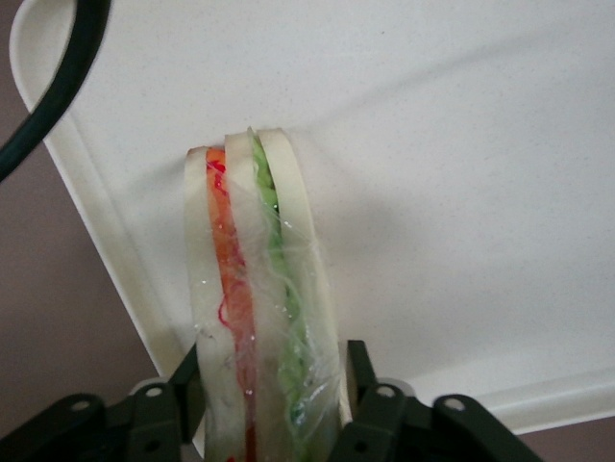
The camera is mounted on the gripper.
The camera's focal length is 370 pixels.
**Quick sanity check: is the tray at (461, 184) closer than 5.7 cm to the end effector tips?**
no

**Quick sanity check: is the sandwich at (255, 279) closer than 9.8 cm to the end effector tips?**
yes

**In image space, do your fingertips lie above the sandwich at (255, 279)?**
no

